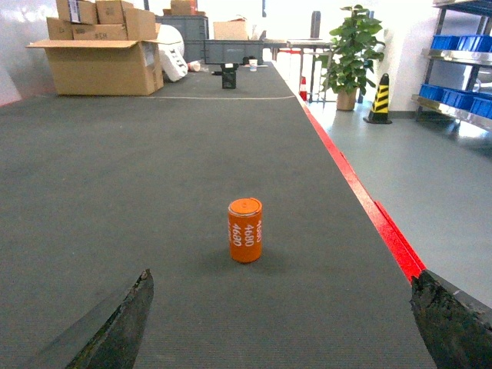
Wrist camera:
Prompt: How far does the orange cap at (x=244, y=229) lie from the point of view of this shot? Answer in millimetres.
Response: 394 mm

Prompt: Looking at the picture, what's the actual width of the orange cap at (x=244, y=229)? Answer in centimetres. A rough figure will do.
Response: 4 cm

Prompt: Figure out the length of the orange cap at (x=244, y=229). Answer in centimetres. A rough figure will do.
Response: 9 cm

